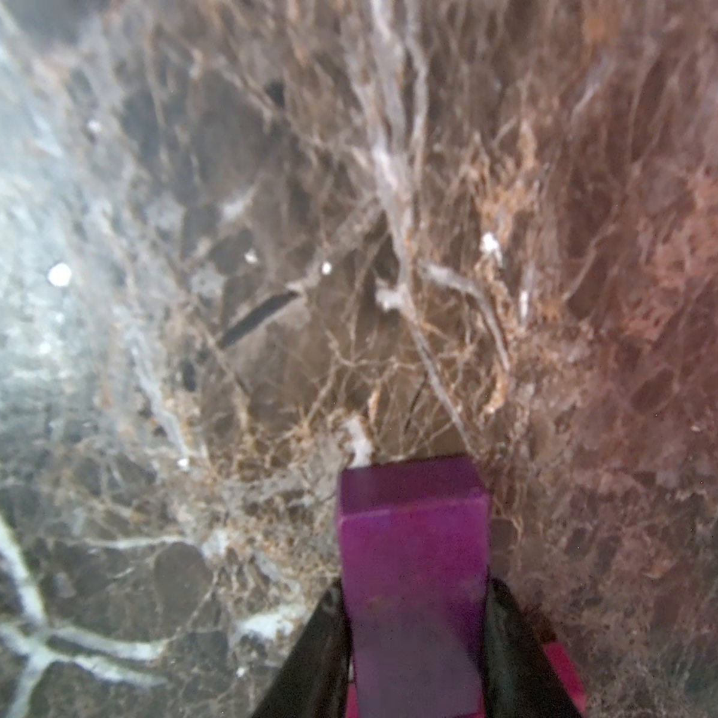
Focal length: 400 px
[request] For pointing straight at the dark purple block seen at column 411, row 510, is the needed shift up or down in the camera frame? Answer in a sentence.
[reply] To face the dark purple block head-on, the arm should shift in its camera frame up.
